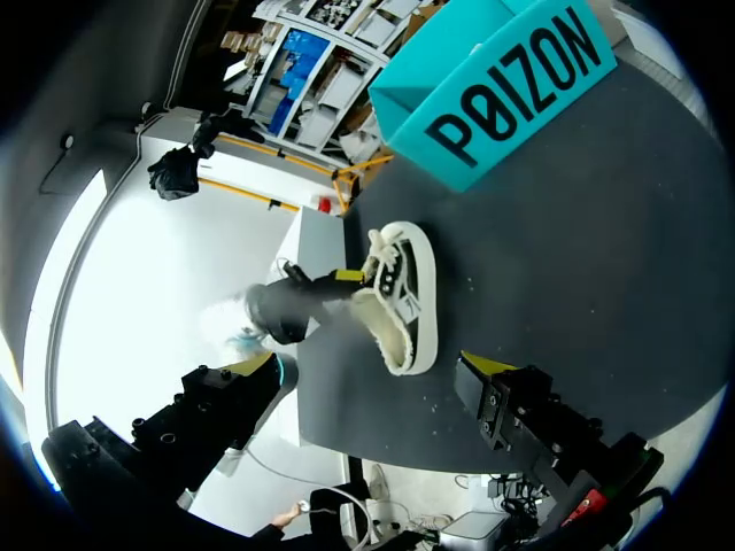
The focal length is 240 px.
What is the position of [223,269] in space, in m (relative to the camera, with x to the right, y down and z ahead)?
(-1.103, -0.019, 1.634)

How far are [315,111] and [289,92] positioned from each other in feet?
1.016

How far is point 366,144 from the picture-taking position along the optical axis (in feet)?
7.590

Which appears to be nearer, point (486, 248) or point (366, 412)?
point (486, 248)

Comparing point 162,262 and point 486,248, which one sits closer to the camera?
point 486,248

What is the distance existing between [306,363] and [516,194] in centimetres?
76.2

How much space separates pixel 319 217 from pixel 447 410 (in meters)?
0.603

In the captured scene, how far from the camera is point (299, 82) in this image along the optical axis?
1.522 metres

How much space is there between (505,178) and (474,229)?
0.091 meters

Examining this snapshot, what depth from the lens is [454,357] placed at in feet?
1.003

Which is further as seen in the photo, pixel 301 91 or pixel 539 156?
pixel 301 91

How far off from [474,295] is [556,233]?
5.44 inches

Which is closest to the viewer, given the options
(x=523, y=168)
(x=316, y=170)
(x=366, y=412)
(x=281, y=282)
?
(x=523, y=168)

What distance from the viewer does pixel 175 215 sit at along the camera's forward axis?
1535mm

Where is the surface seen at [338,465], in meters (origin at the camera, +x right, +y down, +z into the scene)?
(-0.219, 1.471, 1.402)

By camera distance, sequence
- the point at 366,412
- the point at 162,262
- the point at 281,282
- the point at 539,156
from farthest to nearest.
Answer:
1. the point at 162,262
2. the point at 366,412
3. the point at 281,282
4. the point at 539,156

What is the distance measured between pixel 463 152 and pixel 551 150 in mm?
131

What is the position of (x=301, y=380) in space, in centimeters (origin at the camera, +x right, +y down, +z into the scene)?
(-23.1, 38.3, 77.3)

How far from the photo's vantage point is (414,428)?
1.056ft

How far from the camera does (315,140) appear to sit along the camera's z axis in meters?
2.125

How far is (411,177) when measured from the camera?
0.494m

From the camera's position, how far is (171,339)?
1.221 meters

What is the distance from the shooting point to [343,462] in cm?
138.8
